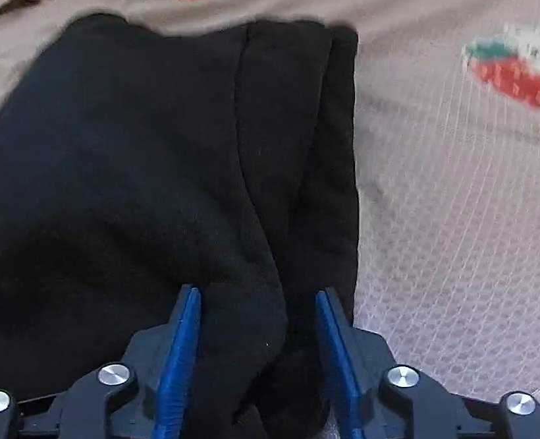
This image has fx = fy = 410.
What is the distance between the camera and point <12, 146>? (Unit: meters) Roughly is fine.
0.16
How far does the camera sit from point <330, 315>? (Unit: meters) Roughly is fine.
0.10
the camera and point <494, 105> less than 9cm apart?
no
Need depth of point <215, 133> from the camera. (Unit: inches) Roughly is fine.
6
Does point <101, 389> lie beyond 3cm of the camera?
yes
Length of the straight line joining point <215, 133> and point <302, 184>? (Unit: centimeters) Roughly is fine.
4
